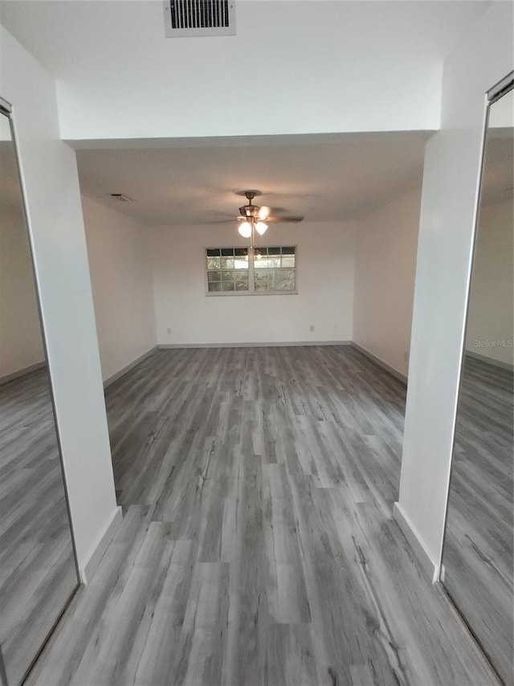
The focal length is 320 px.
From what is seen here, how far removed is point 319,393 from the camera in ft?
12.8

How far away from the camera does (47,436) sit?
4.42 feet

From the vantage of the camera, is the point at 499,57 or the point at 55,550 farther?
the point at 55,550

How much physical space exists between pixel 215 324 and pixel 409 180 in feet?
13.7

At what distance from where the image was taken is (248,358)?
5.67 meters

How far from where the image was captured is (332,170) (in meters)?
3.00

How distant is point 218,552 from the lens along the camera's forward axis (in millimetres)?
1635

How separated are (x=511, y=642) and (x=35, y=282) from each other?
2.24 m

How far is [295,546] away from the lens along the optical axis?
167 cm

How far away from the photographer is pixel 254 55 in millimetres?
1260

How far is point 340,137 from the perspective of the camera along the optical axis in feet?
4.57

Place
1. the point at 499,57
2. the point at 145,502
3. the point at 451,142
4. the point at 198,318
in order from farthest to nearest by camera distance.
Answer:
the point at 198,318
the point at 145,502
the point at 451,142
the point at 499,57

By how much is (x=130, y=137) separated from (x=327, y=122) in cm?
84

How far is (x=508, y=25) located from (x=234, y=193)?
306 cm

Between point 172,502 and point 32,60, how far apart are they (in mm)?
2244

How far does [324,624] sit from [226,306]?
18.3 feet

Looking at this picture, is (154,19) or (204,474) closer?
(154,19)

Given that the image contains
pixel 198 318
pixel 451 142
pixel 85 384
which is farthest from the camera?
pixel 198 318

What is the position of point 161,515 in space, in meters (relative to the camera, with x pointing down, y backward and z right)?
(1.03, -1.90, -0.57)

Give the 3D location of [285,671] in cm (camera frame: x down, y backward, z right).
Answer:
(117, -114, 10)

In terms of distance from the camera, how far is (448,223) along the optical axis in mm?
1303

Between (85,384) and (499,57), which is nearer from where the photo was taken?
(499,57)

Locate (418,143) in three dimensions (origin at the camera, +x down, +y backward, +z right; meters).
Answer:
(-1.50, -2.39, 1.22)
